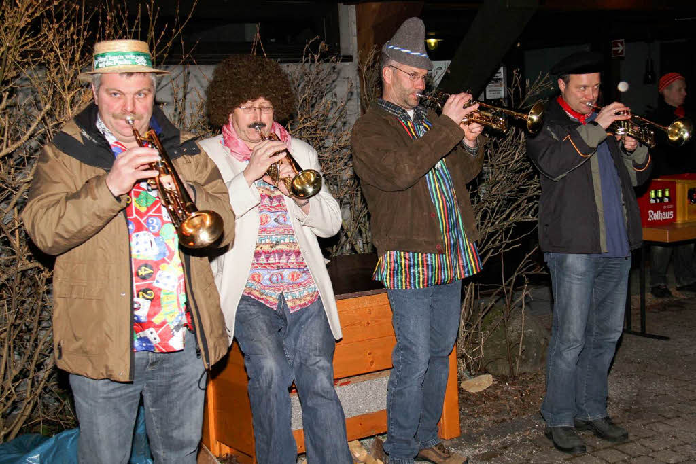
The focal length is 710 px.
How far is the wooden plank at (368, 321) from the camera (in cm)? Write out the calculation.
Endpoints: (339, 316), (392, 316)
Physical span ≈ 30.7 cm
Span in pixels = 392 - 339 = 53 px
Distance from the camera = focal length · physical span / span in pixels = 710 · 30.7 / 53 = 411.3 cm
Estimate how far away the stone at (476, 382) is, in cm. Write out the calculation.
Endpoints: (461, 387), (493, 377)
Physical span ≈ 25.3 cm
Span in pixels = √((493 - 461)² + (387 - 377)²) = 34 px
Distance from the camera = focal length · physical span / span in pixels = 710 · 25.3 / 34 = 528.3 cm
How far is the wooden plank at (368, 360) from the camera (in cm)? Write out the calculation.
Endpoints: (333, 360), (392, 353)
Physical span ≈ 34.6 cm
Span in pixels = √((392 - 333)² + (360 - 353)²) = 59 px
Distance from the camera = focal length · physical span / span in pixels = 710 · 34.6 / 59 = 416.4 cm
